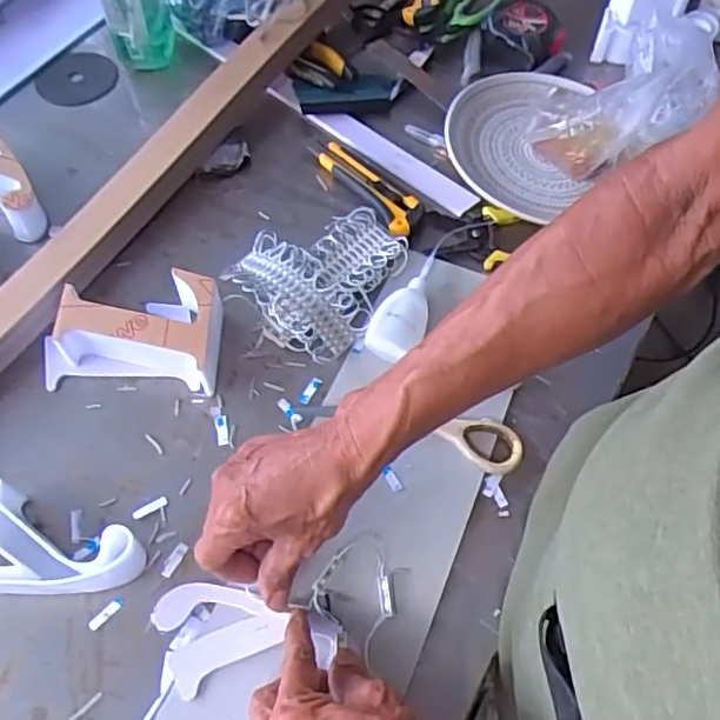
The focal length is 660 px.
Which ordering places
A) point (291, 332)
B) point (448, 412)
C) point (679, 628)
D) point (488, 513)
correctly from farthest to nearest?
point (291, 332) → point (488, 513) → point (448, 412) → point (679, 628)

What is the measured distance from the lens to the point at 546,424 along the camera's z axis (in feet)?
1.751

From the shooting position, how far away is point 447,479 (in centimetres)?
50.5

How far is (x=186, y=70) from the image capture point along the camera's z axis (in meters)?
0.750

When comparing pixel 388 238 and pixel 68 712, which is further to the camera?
pixel 388 238

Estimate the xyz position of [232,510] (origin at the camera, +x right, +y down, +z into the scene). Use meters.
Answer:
(-0.075, 0.088, 0.389)

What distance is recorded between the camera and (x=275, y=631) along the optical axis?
43.9cm

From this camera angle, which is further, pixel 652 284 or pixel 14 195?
pixel 14 195

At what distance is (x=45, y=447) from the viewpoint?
0.515 metres

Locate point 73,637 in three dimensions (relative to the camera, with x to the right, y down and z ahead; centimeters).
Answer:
(-19.2, 18.6, 44.4)

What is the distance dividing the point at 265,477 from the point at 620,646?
213 mm

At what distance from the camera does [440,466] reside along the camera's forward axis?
50.9cm

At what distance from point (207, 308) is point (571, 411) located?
30.9 centimetres

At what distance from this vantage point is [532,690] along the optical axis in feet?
1.237

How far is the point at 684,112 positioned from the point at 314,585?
1.888ft

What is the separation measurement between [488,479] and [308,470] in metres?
0.173

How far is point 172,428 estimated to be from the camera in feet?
1.727

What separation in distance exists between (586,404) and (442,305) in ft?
0.502

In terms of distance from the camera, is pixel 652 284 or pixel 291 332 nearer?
pixel 652 284

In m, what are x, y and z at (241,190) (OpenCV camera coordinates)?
(-0.117, -0.169, 0.657)

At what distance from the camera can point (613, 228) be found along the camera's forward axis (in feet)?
1.178

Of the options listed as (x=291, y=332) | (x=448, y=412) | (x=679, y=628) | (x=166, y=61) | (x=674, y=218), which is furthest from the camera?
(x=166, y=61)

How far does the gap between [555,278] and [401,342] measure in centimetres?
19.0
